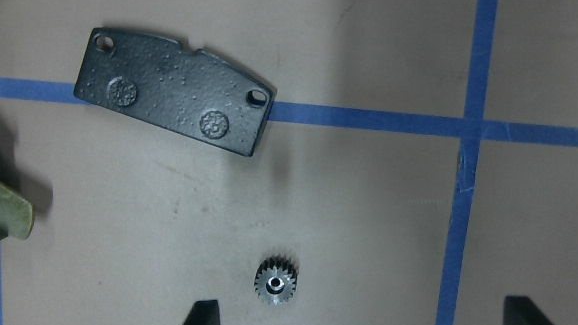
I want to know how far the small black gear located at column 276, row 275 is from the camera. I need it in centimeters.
24.1cm

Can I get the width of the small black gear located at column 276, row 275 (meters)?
0.022m

